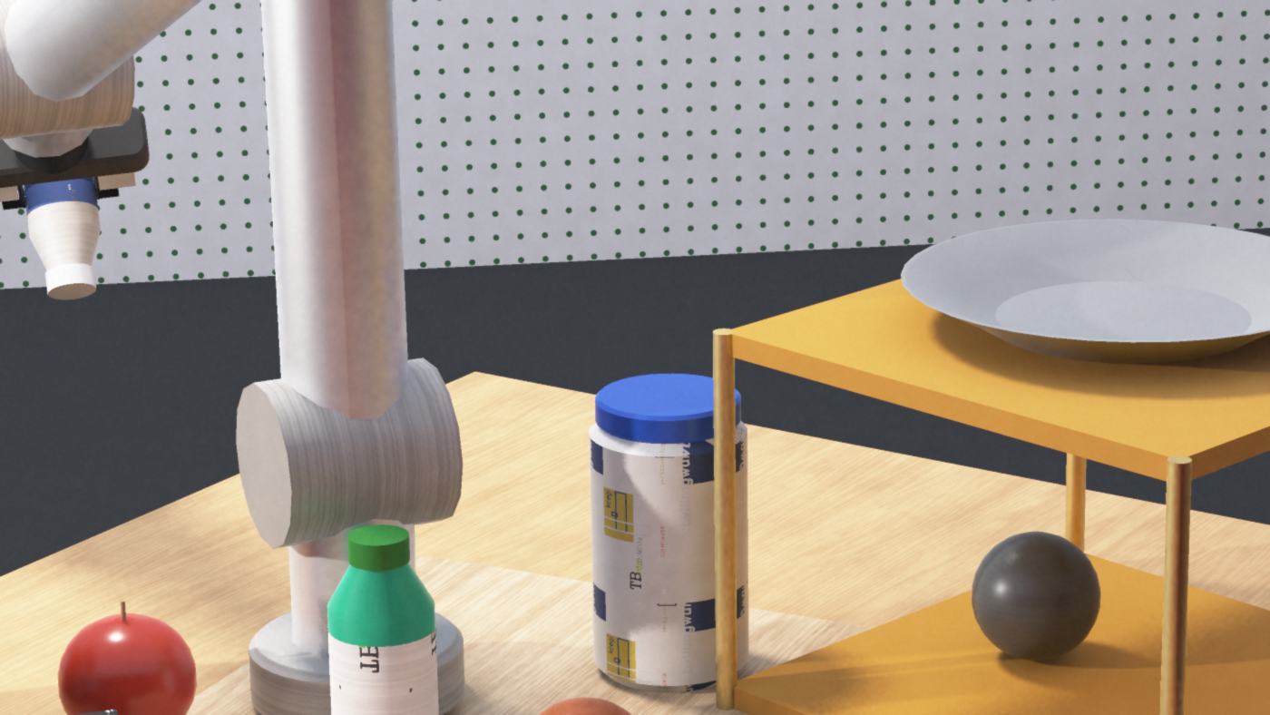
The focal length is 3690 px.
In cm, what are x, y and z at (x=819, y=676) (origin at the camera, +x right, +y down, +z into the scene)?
(9.5, 16.4, 189.7)

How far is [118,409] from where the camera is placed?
469.2 centimetres

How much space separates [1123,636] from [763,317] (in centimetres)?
310.5

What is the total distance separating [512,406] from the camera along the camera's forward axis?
93.66 inches

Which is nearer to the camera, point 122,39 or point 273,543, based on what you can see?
point 273,543

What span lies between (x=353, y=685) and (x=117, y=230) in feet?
11.484

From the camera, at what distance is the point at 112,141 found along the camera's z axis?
222.5 centimetres

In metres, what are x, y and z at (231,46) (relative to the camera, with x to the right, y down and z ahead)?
(-0.565, -0.435, 5.172)

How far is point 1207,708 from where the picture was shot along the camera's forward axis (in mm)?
1849

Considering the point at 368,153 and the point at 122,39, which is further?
the point at 122,39

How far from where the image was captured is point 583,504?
7.205 feet

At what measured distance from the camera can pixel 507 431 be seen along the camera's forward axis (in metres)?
2.329

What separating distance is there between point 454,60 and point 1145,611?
131.03 inches

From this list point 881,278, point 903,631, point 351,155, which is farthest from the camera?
point 881,278

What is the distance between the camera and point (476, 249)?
5.302 meters

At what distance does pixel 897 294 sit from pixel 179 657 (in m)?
0.408

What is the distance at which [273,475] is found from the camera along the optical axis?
6.029ft
